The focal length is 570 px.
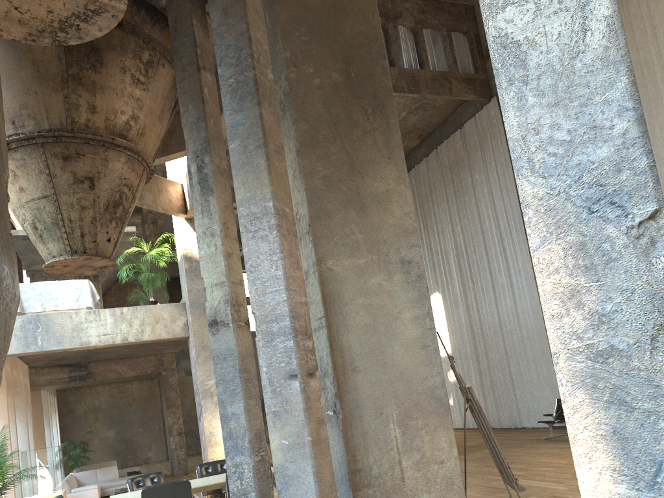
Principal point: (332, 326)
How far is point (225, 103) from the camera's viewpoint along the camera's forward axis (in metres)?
4.33

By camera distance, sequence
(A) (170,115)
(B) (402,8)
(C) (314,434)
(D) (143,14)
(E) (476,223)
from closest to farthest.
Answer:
(C) (314,434) → (D) (143,14) → (A) (170,115) → (B) (402,8) → (E) (476,223)

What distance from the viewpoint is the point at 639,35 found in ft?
35.9

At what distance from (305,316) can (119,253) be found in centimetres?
1194

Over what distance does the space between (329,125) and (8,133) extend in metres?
3.59

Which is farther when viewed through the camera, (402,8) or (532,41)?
(402,8)

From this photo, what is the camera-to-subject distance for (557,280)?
4.83 feet

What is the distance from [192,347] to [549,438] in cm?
805

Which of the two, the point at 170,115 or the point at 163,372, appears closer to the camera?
the point at 170,115

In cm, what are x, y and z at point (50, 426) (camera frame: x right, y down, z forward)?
(-1043, 374, 2110)

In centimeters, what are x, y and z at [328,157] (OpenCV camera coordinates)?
(-3, -155, 522)

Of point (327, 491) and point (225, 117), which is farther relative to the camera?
point (225, 117)

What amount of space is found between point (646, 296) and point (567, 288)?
180mm

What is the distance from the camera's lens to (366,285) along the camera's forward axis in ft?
16.8

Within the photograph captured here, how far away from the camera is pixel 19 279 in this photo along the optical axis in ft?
62.0

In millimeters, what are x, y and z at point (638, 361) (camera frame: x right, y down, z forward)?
(747, 86, 1389)

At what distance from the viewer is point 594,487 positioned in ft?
4.63

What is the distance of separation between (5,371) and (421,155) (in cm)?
1354

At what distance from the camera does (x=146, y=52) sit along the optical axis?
6.60m

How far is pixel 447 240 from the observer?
17.5 metres

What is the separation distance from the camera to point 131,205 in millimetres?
7106

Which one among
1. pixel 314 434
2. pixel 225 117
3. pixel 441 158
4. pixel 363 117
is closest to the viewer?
pixel 314 434

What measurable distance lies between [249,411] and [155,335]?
20.9ft
